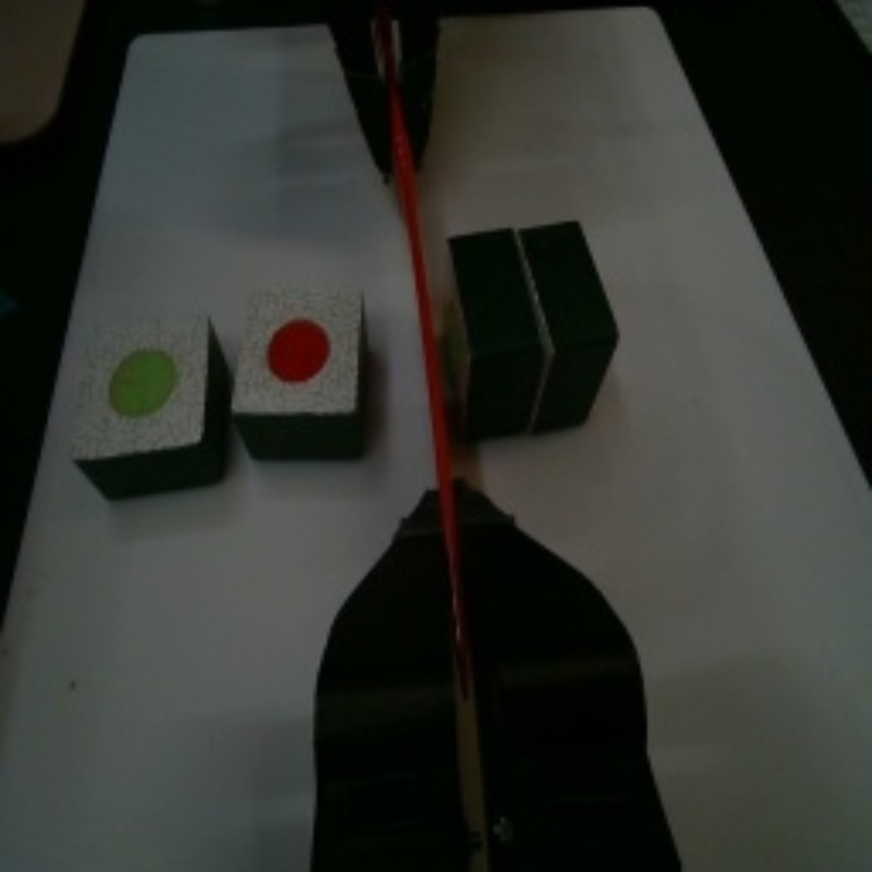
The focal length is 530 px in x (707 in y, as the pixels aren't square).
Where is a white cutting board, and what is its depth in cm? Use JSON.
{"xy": [158, 665], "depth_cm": 14.4}
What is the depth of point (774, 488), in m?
0.168
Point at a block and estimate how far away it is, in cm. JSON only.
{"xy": [301, 376], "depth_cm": 15.3}
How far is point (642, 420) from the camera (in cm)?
17.5
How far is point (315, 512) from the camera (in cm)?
16.1
